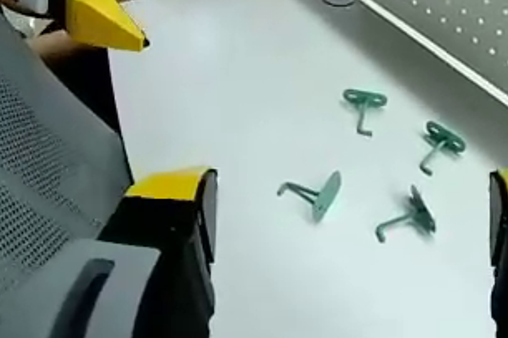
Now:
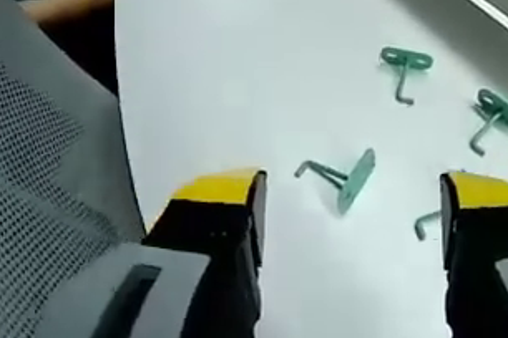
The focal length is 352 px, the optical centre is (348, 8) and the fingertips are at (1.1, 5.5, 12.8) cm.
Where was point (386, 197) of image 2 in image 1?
[351, 209]
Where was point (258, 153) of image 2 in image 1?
[243, 176]
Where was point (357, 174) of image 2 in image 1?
[327, 192]
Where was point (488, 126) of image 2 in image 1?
[435, 151]
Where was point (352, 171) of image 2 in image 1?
[322, 189]
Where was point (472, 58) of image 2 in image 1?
[422, 95]
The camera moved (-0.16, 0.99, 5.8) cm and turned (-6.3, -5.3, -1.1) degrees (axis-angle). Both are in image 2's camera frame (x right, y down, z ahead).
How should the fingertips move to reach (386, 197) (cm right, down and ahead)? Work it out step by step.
Match in image 1: (351, 209)
Lens distortion: too large to triangulate
Depth ≈ 20.1 cm
Right of the camera ≈ 2.4 cm
Down from the camera ≈ 12.1 cm
From the fingertips = (right, down, depth) - fingertips = (2.4, 12.1, 20.1) - (1.1, 5.5, 12.8) = (1.3, 6.6, 7.3) cm
If I closed now, would that point be between the fingertips? no
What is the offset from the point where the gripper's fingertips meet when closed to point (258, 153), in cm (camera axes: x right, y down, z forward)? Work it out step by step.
Match in image 1: (243, 176)
Lens distortion: too large to triangulate
Depth ≈ 22.3 cm
Right of the camera ≈ -6.2 cm
Down from the camera ≈ 10.0 cm
From the fingertips = (right, down, depth) - fingertips = (-6.2, 10.0, 22.3) - (1.1, 5.5, 12.8) = (-7.3, 4.5, 9.5) cm
If I closed now, would that point be between the fingertips? no
